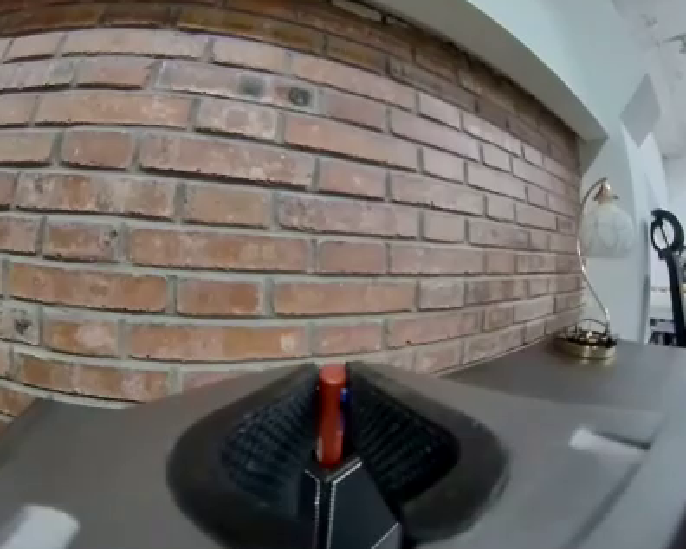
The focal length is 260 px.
more distant of the upright red marker @ [330, 414] / the spot at pixel [309, 106]:
The spot at pixel [309, 106].
farther from viewpoint the spot at pixel [470, 309] vs the spot at pixel [543, 288]:
The spot at pixel [543, 288].
farther object (the spot at pixel [151, 184] | the spot at pixel [388, 77]):
The spot at pixel [388, 77].
farther item, the spot at pixel [293, 303] vs the spot at pixel [418, 290]:
The spot at pixel [418, 290].
distance between the spot at pixel [543, 288] and the upright red marker @ [330, 414]:
741 mm.
spatial distance the spot at pixel [309, 106] to the spot at pixel [418, 290]:
339 mm.
